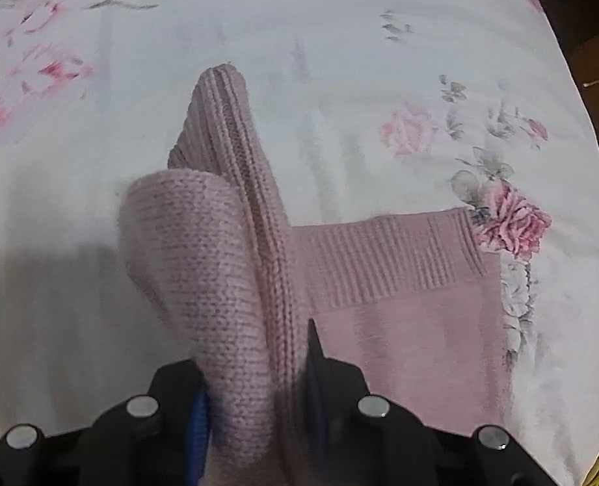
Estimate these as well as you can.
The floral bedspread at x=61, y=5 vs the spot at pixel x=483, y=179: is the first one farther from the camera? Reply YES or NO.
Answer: NO
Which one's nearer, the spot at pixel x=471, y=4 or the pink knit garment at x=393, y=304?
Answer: Closer: the pink knit garment at x=393, y=304
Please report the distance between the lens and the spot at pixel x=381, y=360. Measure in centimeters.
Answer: The depth is 34.5 cm.
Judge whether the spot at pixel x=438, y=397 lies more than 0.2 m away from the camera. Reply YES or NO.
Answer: YES
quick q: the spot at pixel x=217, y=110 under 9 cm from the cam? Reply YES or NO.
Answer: NO
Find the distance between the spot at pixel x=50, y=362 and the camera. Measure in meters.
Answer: Somewhere near 0.233 m.
